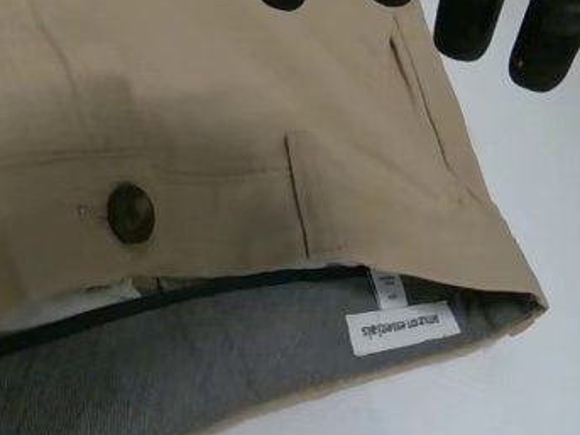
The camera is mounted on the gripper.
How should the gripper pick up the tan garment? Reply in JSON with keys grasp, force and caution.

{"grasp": "pinch a fold of the waistband fabric", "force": "firm enough that the cloth doesn't slip", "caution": "don't pull on the tags or the button"}

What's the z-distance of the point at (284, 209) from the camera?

Approx. 26.1 centimeters.

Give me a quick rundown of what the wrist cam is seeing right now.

A tan garment lies on a white surface with its waistband toward the bottom of the frame, showing a dark button and a grey inner lining. White tags are visible inside the waistband, one reading "amazon essentials" upside down. Black gripper fingertips poke in along the top edge.

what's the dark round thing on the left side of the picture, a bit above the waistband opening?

a button

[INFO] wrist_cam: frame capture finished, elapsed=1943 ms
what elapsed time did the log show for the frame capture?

The log shows an elapsed time of 1943 ms.

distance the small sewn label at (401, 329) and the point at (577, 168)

Approx. 32.6 centimeters.

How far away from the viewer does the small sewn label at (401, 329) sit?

Approx. 28.4 centimeters.

